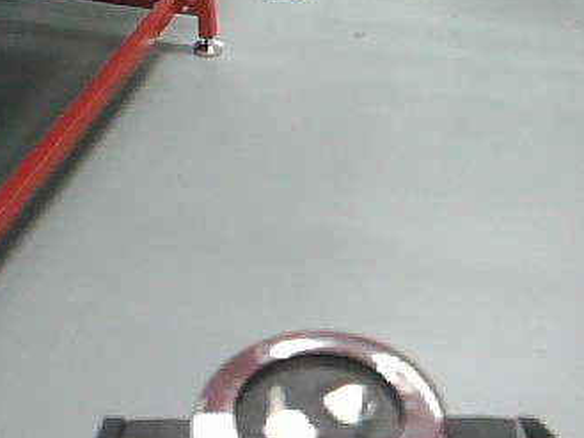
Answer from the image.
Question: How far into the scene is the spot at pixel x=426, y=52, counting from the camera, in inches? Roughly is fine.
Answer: Somewhere near 90 inches.

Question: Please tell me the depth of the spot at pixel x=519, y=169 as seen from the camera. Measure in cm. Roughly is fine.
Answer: 191 centimeters.

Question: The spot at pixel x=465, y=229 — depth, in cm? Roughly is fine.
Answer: The camera is 176 centimeters from the spot at pixel x=465, y=229.

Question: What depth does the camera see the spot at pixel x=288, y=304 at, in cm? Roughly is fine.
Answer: Its depth is about 161 centimeters.

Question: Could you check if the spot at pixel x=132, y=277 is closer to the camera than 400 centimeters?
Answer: Yes.

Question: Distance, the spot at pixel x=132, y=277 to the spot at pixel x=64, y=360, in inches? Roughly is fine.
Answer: roughly 9 inches

